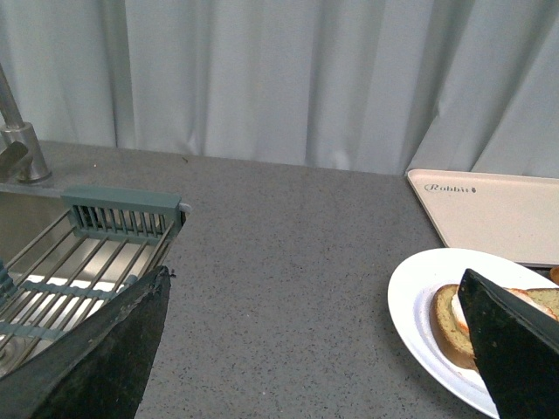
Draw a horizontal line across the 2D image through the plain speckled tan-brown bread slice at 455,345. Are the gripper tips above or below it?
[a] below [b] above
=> [b] above
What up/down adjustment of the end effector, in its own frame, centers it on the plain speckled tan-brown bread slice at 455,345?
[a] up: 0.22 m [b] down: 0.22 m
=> [b] down: 0.22 m
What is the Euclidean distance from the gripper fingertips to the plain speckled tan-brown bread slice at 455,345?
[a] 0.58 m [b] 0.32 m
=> [b] 0.32 m
